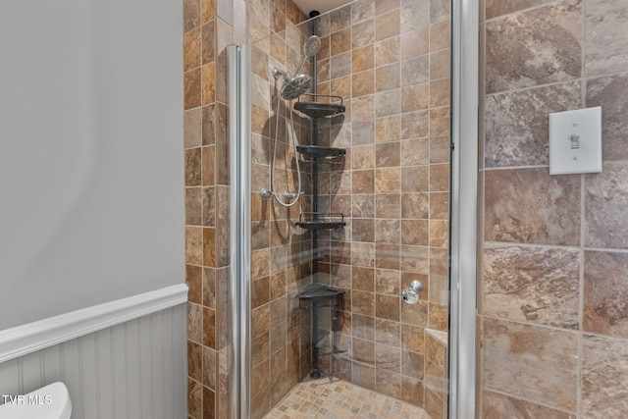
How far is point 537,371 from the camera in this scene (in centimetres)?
61

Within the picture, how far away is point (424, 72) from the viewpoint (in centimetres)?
95

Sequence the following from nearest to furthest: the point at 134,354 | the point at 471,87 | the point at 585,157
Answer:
the point at 585,157
the point at 471,87
the point at 134,354

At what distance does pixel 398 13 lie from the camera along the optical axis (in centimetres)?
100

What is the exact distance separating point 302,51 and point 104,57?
740mm

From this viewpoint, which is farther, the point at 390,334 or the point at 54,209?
the point at 390,334

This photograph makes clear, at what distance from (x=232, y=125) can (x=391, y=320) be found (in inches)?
42.4

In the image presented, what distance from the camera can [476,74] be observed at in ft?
2.23

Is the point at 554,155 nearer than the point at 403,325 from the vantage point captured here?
Yes

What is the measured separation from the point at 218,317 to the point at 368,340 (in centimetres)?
66

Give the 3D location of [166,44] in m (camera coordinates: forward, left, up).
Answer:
(1.10, 0.60, 0.67)

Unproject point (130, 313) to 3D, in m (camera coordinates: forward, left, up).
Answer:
(0.97, 0.66, -0.38)

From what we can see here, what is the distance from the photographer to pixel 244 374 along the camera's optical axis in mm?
1173

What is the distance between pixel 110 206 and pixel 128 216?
0.07 m

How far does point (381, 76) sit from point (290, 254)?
84 cm

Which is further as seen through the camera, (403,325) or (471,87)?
(403,325)

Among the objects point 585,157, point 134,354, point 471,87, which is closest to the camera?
point 585,157

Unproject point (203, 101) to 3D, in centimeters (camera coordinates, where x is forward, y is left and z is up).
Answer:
(112, 46, 45)

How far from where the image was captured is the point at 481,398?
0.67 meters

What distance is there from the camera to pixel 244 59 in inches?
45.7

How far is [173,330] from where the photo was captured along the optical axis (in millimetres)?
1114

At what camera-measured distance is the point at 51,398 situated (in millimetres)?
728

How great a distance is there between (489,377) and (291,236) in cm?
82
